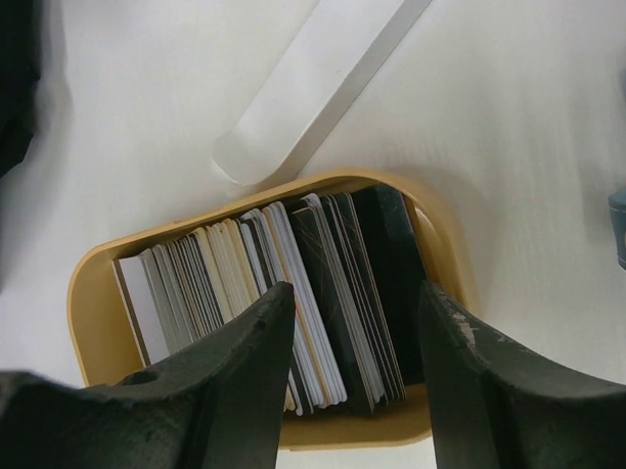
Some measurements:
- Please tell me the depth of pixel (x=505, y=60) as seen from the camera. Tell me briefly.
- Measured from the camera, pixel (x=505, y=60) is 16.1 centimetres away.
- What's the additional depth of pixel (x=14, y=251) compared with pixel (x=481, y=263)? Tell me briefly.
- The range offset of pixel (x=14, y=251) beyond pixel (x=481, y=263) is 13.6 centimetres.
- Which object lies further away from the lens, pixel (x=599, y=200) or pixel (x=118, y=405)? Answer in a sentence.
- Checking pixel (x=599, y=200) against pixel (x=118, y=405), the farther from the camera turns out to be pixel (x=599, y=200).
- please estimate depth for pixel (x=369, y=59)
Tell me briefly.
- Pixel (x=369, y=59) appears at a camera distance of 17.4 centimetres.
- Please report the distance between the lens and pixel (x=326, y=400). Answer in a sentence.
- The distance between the camera and pixel (x=326, y=400) comes out to 17.5 centimetres.
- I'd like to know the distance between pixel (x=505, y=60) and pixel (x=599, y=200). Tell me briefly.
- The estimated distance from pixel (x=599, y=200) to pixel (x=505, y=60) is 6.3 centimetres.
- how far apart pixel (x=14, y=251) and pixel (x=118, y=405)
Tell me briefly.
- The distance of pixel (x=14, y=251) from pixel (x=118, y=405) is about 32.0 centimetres.
